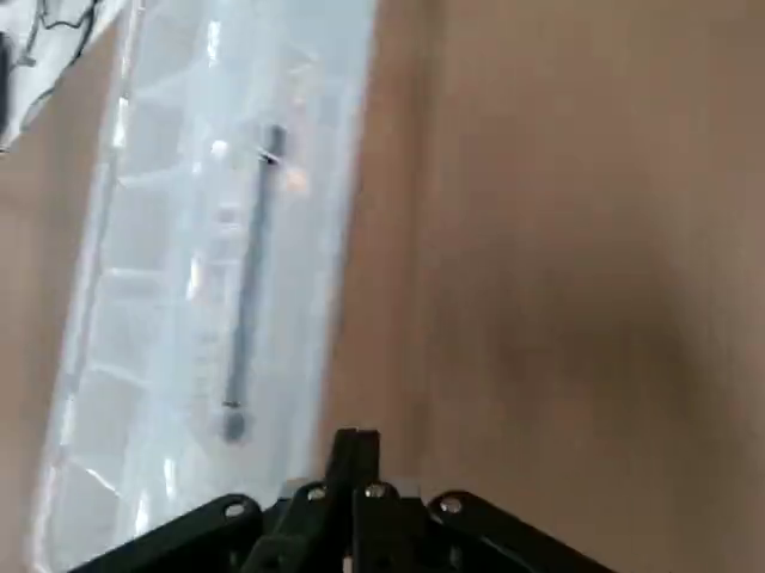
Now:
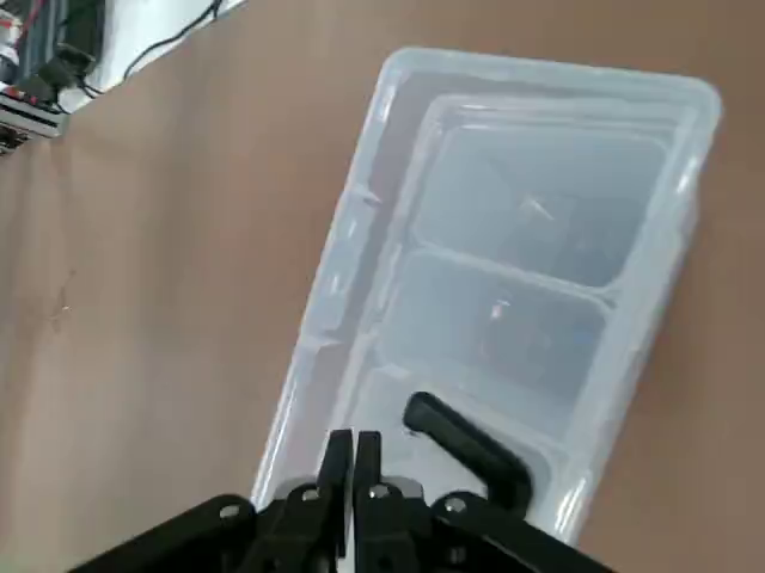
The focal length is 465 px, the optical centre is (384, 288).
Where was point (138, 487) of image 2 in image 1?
[39, 464]
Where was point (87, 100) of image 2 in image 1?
out of view
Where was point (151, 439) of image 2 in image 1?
[48, 415]
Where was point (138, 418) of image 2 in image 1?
[38, 403]
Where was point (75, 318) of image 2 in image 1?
out of view
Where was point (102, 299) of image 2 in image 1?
[9, 319]
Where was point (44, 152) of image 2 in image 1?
out of view
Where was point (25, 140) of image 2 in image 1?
out of view
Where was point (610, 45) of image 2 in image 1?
out of view
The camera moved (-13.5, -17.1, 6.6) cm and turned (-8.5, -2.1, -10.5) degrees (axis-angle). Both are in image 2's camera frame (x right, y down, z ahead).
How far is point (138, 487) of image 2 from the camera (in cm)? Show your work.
Same point in image 1: (39, 464)
Lens distortion: small
With the camera's turn undone = (39, 464) rotated by (8.5, 2.1, 10.5) degrees = (57, 326)
Shift in y = 326 - 487 = -161 px
Pixels from centre = 326 - 288 = 38 px
Depth = (focal length × move down - pixels from centre × move ahead) / shift = (465 × (-17.1) - 38 × 6.6) / (-161) = (-7951.5 - 250.8) / (-161) = -8202.3 / (-161) = 50.9 cm
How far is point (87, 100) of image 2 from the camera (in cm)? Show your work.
Same point in image 1: out of view, so can't triangulate
Depth by eye ≈ 76.6 cm
